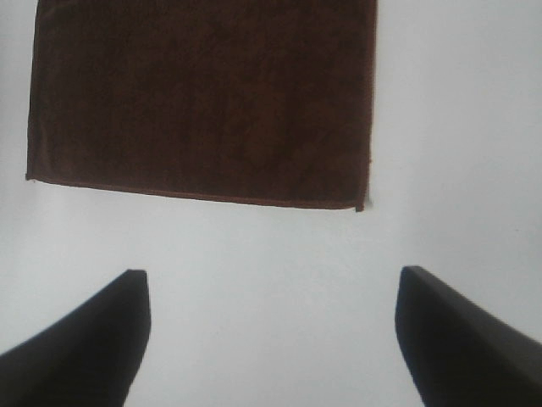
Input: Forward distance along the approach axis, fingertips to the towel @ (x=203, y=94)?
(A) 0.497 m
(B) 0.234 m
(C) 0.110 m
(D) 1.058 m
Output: B
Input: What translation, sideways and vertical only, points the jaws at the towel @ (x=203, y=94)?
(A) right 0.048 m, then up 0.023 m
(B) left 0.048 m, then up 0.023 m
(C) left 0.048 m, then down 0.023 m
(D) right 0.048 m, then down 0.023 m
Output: B
